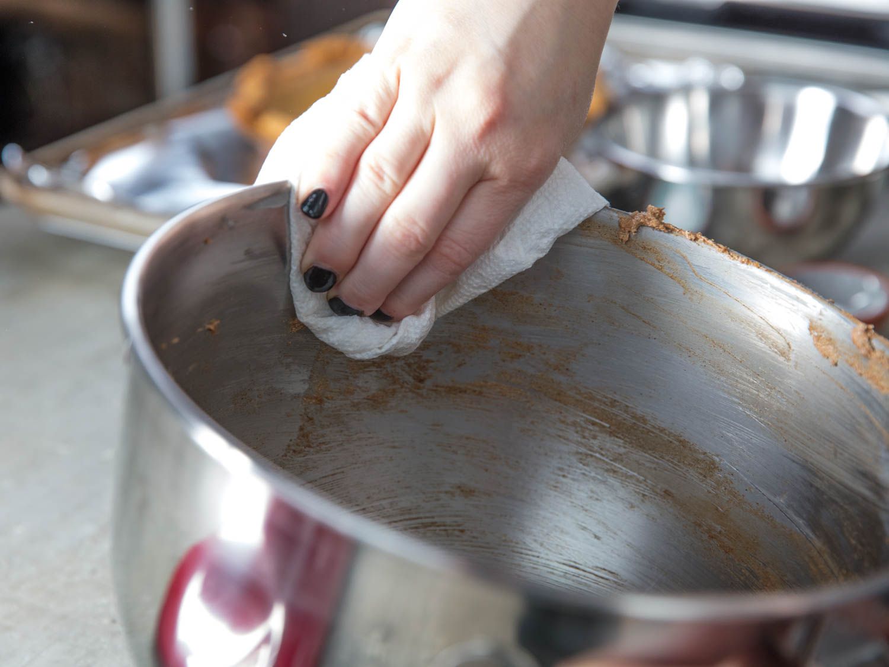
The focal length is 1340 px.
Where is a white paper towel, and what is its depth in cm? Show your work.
Pixel: (474, 283)
Endpoints: (298, 315), (607, 203)
Span in pixels = √((607 - 298)² + (315 - 203)²) = 329 px
Physical span ≈ 14.0 cm
Depth = focal length · physical span / span in pixels = 1340 · 14.0 / 329 = 57.0 cm
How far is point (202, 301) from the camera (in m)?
0.518
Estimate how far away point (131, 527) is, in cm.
44.1
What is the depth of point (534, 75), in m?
0.537
